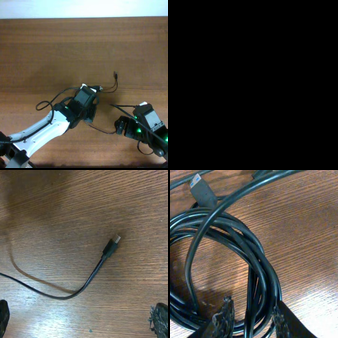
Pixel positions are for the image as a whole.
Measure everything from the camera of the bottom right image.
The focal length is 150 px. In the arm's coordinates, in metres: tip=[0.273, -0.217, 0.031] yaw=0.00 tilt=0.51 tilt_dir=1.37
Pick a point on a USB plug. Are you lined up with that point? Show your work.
USB plug: pixel (202, 191)
Going straight down, the gripper lands at: (254, 302)
Error right in the picture ≈ -0.041 m
Error up in the picture ≈ 0.082 m
Picture right, in the arm's axes = (cos(yaw), sin(yaw)) = (cos(0.00), sin(0.00)) = (1.000, 0.000)
Picture up, in the arm's axes = (-sin(yaw), cos(yaw)) = (0.000, 1.000)
Move = error right · picture right + error up · picture up = -0.041 · (1.000, 0.000) + 0.082 · (0.000, 1.000) = (-0.041, 0.082) m
New position = tip + move = (0.273, -0.217) + (-0.041, 0.082) = (0.232, -0.135) m
Length of the move = √((-0.041)² + 0.082²) = 0.092 m
Lined up (within 0.02 m)? 0.092 ≥ 0.02, so no
